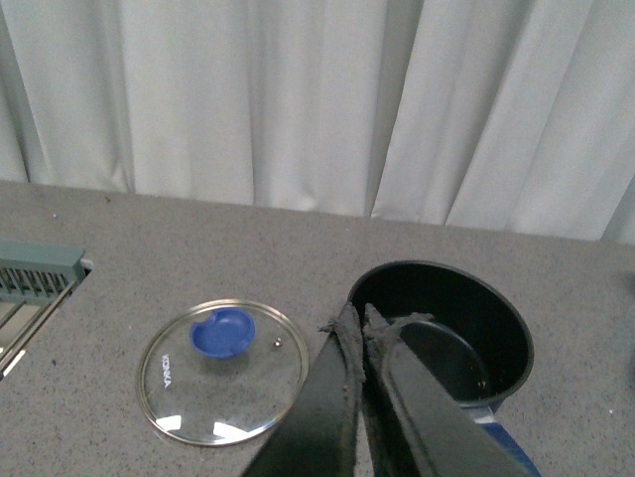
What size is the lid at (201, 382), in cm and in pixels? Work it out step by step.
Physical size ≈ 16.9 cm
Opposite edges: (145, 411), (300, 333)
Apparent size = √((300 - 145)² + (411 - 333)²) = 174 px
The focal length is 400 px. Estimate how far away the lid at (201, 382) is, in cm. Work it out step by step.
Depth = focal length · physical size / apparent size = 400 · 16.9 / 174 = 38.9 cm
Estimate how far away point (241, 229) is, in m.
0.61
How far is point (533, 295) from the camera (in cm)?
53.9
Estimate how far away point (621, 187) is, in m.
0.61
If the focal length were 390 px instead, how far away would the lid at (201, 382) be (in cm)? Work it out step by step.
Depth = focal length · physical size / apparent size = 390 · 16.9 / 174 = 37.9 cm
